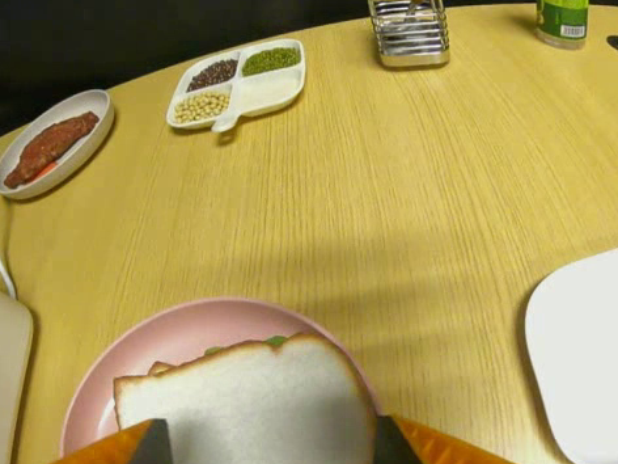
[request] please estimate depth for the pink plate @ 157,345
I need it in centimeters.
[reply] It's roughly 24.8 centimeters from the lens.
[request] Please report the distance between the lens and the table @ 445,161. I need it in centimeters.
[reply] About 32.6 centimeters from the camera.
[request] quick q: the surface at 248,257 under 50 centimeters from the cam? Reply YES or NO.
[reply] YES
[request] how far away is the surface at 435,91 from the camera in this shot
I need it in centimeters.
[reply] Estimated at 39.1 centimeters.
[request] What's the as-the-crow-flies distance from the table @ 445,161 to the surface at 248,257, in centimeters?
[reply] ~17.6 centimeters
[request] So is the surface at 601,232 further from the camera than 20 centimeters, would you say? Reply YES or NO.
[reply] YES
